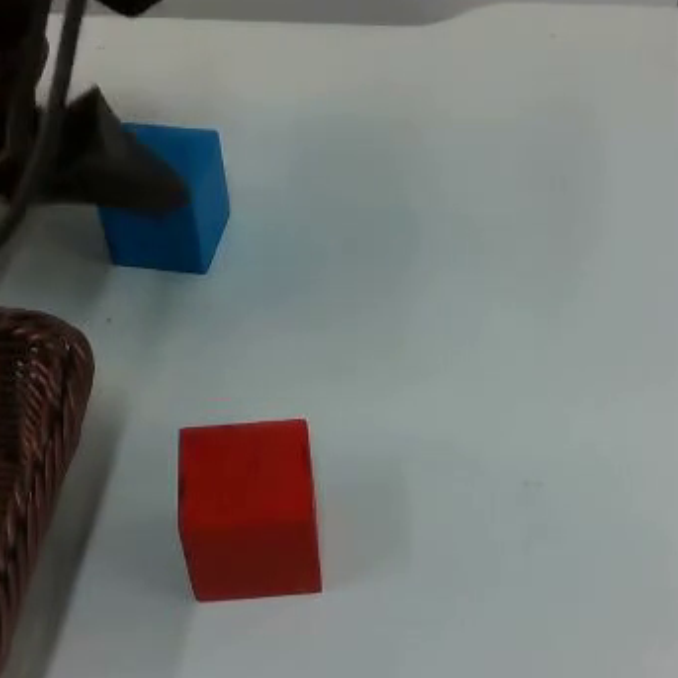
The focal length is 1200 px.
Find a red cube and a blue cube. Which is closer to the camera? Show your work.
Red cube: at (244, 477), depth ≈ 44.2 cm
Blue cube: at (178, 240), depth ≈ 57.6 cm
Compare the depths: 44.2 < 57.6
Closer to the camera: red cube
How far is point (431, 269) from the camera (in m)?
0.58
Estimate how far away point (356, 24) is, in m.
0.73
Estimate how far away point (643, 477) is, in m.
0.49
